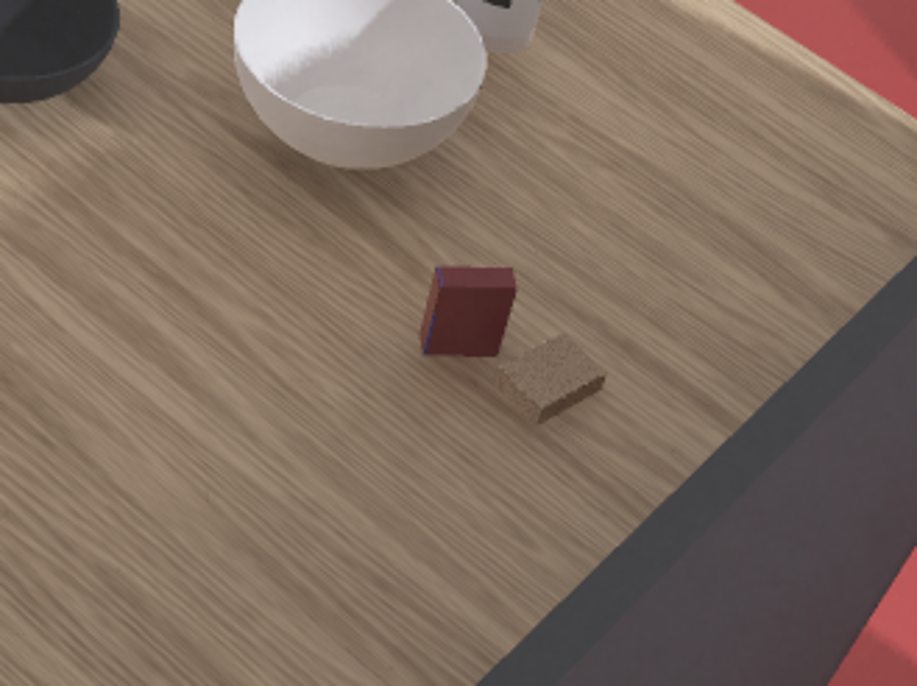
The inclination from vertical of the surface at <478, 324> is 0°.
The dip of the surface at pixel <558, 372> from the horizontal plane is 0°.
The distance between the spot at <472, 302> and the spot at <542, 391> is 7.2 cm.
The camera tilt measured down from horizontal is 47°.
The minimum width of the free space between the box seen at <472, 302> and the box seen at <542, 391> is 1.6 cm.
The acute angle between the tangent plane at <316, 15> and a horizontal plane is 64°.
